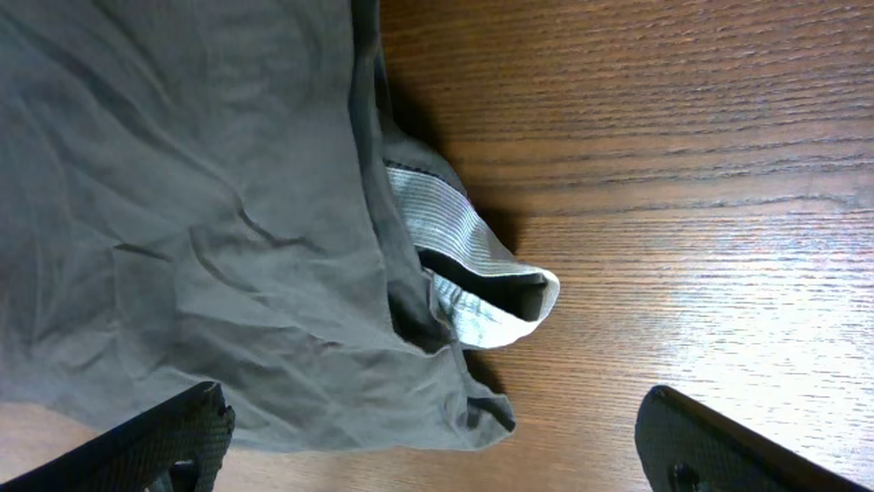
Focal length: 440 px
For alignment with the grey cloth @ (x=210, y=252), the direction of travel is left.
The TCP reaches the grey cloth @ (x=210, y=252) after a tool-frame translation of 10.9 cm left, 2.1 cm down and 12.1 cm forward.
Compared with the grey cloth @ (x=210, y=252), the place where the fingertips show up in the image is lower.
